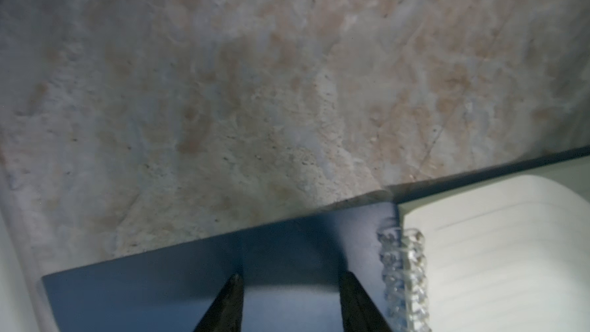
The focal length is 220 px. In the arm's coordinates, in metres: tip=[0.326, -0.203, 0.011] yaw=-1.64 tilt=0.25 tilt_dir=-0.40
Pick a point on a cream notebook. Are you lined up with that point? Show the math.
Cream notebook: pixel (497, 259)
Spot straight below the gripper: (292, 278)
Offset right in the picture: about 0.094 m
Offset up in the picture: about 0.003 m
Picture right, in the arm's axes = (cos(yaw), sin(yaw)) = (cos(-1.64), sin(-1.64)) = (-0.069, -0.998)
Picture up, in the arm's axes = (-sin(yaw), cos(yaw)) = (0.998, -0.069)
Move = offset right * picture right + offset up * picture up = 0.094 * (-0.069, -0.998) + 0.003 * (0.998, -0.069) = (-0.003, -0.094) m
Goal = tip + move = (0.326, -0.203) + (-0.003, -0.094) = (0.323, -0.297) m
Length of the move = sqrt((-0.003)^2 + (-0.094)^2) = 0.094 m
Lined up (within 0.02 m)? 0.094 >= 0.02, so no
